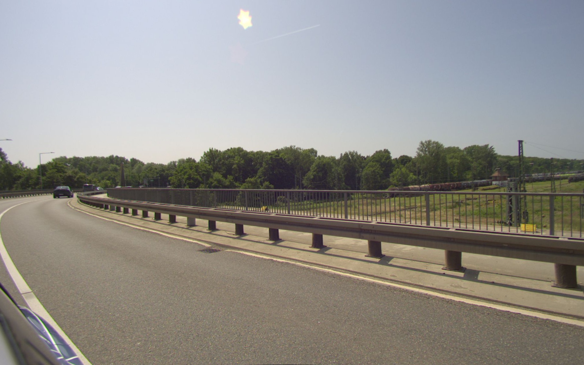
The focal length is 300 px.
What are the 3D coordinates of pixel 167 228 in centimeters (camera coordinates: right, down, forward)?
(-401, 153, 1012)

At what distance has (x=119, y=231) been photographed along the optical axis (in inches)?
415

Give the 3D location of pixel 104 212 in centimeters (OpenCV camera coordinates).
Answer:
(-1009, 167, 1677)

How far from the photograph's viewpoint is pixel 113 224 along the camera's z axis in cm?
1211

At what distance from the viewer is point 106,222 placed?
42.2 ft

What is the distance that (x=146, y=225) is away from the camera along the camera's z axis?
1126 centimetres

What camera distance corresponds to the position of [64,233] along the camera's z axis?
9851 mm

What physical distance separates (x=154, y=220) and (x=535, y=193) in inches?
465

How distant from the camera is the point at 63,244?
8023 mm

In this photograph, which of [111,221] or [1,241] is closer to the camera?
[1,241]

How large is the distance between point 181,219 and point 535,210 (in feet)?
35.7

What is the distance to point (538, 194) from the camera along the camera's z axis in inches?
243

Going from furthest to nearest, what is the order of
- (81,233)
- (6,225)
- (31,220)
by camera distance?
1. (31,220)
2. (6,225)
3. (81,233)

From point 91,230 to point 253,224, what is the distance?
7.00 meters

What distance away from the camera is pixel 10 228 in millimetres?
11090

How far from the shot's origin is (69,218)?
15026mm

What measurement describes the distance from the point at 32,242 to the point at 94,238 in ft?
4.72

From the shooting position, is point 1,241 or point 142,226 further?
point 142,226

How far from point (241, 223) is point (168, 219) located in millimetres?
4592

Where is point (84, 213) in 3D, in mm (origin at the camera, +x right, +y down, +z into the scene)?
(-11595, 1796, 17301)

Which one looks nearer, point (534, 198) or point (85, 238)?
point (534, 198)

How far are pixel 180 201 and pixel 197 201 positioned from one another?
1.65 m

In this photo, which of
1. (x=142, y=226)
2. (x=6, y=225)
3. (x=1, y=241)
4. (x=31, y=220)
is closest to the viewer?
(x=1, y=241)
